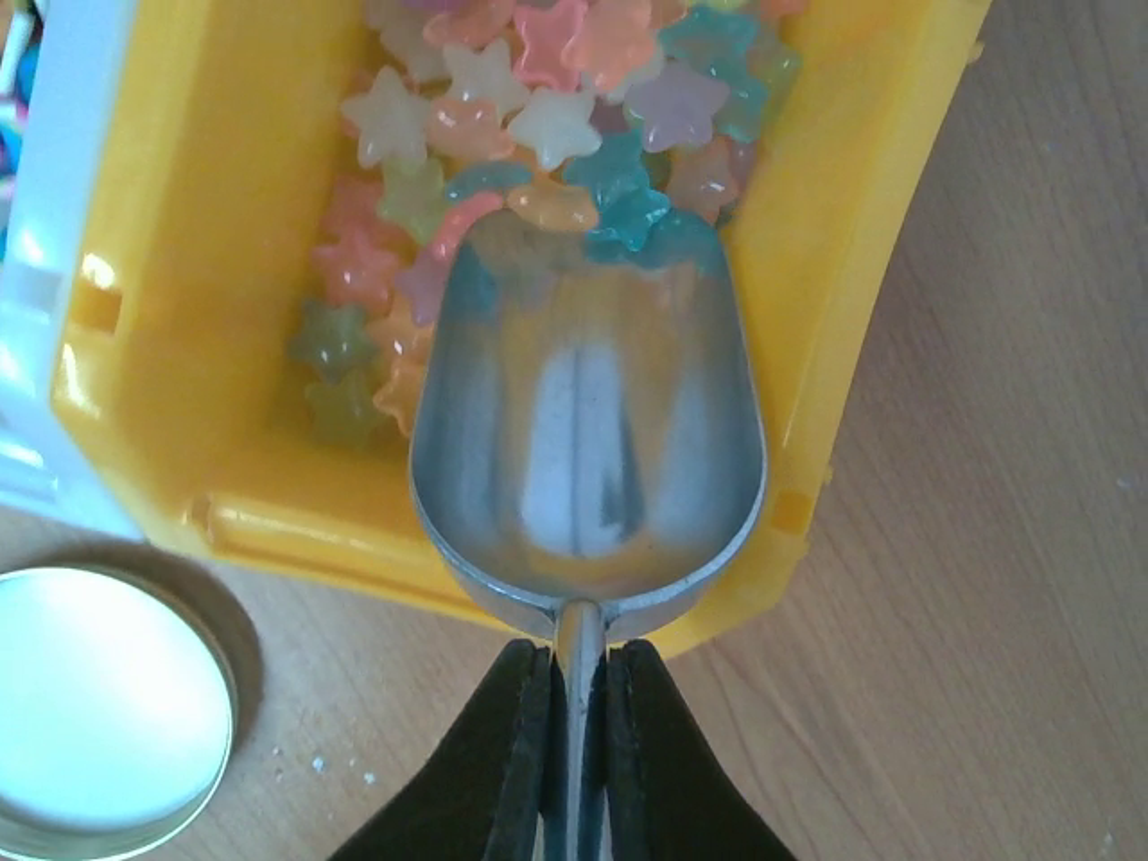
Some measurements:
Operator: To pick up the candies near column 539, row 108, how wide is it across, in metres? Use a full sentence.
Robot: The width across the candies near column 539, row 108 works out to 0.018 metres.
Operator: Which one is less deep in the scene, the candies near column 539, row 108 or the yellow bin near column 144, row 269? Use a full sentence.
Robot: Between the candies near column 539, row 108 and the yellow bin near column 144, row 269, the one more in the foreground is the yellow bin.
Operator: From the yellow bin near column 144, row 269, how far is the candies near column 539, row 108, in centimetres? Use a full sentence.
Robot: In the real scene, the yellow bin near column 144, row 269 and the candies near column 539, row 108 are separated by 9.5 centimetres, point to point.
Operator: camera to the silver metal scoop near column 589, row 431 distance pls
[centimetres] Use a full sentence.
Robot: The distance between the lens and the silver metal scoop near column 589, row 431 is 12.0 centimetres.
